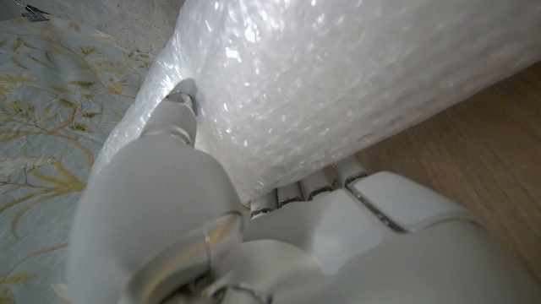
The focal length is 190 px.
How far into the scene is the point at x=132, y=61, counting from the camera? Tell me briefly. -> Roughly 66.0cm from the viewpoint.
Tell me how far into the scene the point at x=101, y=89 sits, measured from the camera. Tell me briefly. -> 52.0cm from the camera.
Is the point at x=464, y=126 nearer the camera than the point at x=128, y=90, or is it the reverse? Answer in a sentence. -> The point at x=464, y=126 is closest.
Where along the depth axis is the point at x=84, y=60, counting from the camera? Tell me briefly. -> 57.8cm, roughly.
20cm — is the point at x=453, y=125 closer than that to the camera? -> Yes.
